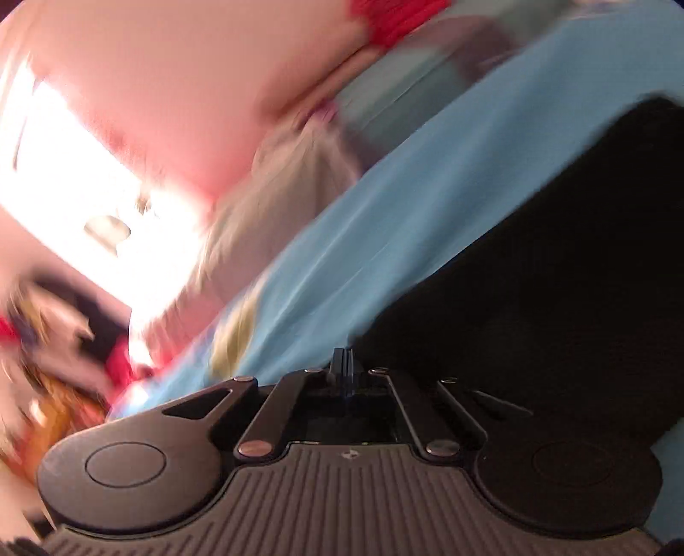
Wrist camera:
Operator: Is pixel x=179, y=244 more remote from the camera than pixel x=493, y=49? Write 1 for yes and 0 for no.
Robot: 1
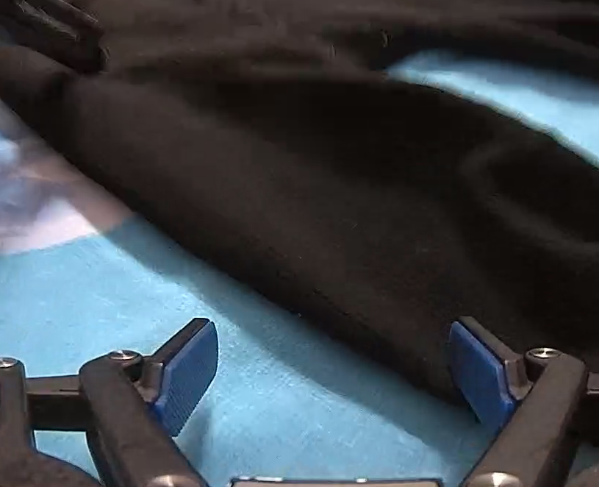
Operator: Is pixel x=501, y=317 more remote from the camera than pixel x=170, y=144? Write 1 for yes and 0 for no.
Robot: 0
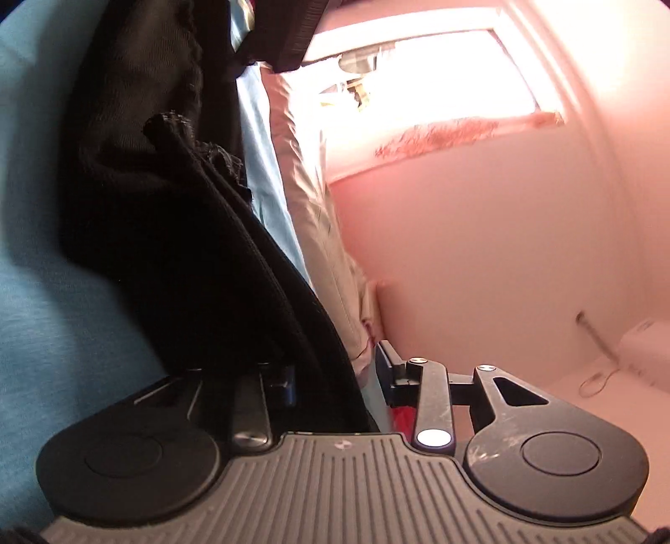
Operator: Is pixel x=513, y=198 more remote from the camera than pixel x=338, y=46? Write 1 for yes and 0 for no.
Robot: 0
